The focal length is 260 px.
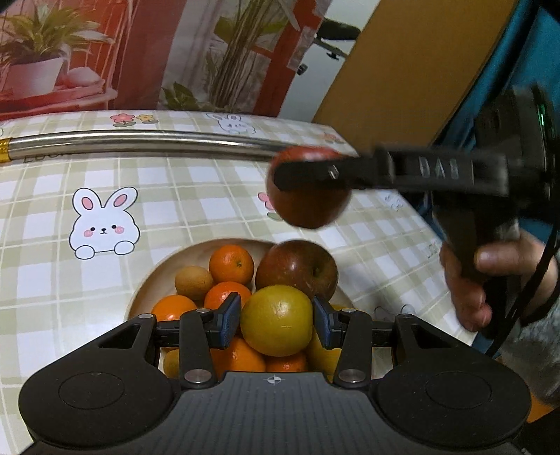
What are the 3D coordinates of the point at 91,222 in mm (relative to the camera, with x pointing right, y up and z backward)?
(-176, 14, -206)

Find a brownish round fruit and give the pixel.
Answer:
(193, 282)

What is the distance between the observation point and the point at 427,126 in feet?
1.845

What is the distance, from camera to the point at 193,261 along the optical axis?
0.205 meters

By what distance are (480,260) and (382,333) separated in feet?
0.305

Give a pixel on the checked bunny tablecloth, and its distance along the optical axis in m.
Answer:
[105, 224], 0.212 m

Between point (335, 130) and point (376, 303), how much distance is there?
54.2 centimetres

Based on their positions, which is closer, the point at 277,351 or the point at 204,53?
the point at 277,351

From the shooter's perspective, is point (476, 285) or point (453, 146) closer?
point (476, 285)

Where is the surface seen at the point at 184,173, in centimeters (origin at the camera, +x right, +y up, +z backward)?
(-11.2, 7.8, -30.5)

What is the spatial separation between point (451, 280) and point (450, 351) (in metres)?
0.127

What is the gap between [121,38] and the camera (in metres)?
0.370

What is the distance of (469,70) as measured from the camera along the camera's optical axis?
1.387ft

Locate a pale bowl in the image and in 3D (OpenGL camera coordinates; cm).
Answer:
(168, 266), at (-8.0, -2.2, -18.7)

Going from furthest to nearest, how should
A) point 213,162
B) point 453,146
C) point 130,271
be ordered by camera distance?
point 453,146
point 213,162
point 130,271

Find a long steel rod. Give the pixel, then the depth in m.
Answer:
(140, 140), 0.284 m

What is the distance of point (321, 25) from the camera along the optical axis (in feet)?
2.358

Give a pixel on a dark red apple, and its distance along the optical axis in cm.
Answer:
(297, 269), 18.9 cm

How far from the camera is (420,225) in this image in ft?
1.549

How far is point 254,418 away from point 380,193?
1.662ft

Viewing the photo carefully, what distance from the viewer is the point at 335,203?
0.166 meters

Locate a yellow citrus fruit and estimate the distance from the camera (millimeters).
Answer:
(276,320), 138 millimeters

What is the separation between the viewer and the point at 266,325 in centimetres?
13.8
